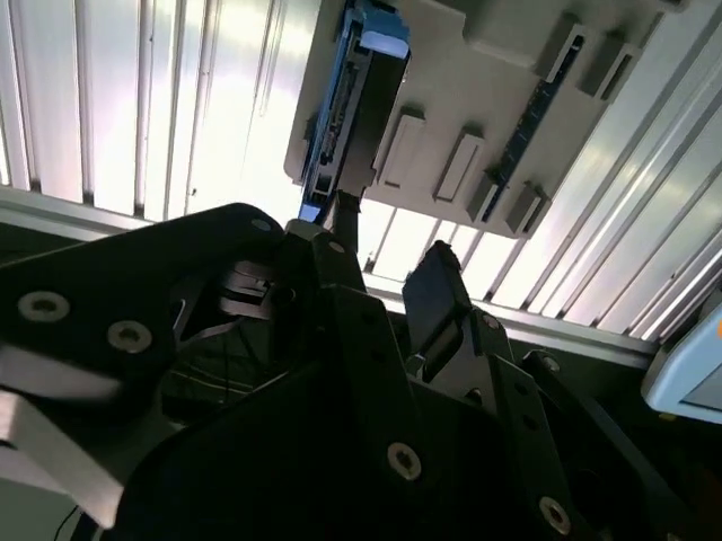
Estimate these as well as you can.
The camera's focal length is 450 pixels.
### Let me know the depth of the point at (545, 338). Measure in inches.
Along the camera's viewing axis, the point at (545, 338) is 18 in out.

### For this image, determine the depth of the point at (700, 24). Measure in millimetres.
Seen from the camera, the point at (700, 24) lies at a depth of 296 mm.

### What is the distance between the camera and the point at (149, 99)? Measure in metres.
From the viewpoint of this photo, the point at (149, 99) is 0.32 m away.

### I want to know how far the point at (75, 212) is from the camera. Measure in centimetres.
The camera is separated from the point at (75, 212) by 37 cm.

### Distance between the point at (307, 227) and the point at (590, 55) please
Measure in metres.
The actual distance between the point at (307, 227) and the point at (590, 55) is close to 0.27 m.

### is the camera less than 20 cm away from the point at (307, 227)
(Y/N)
Y

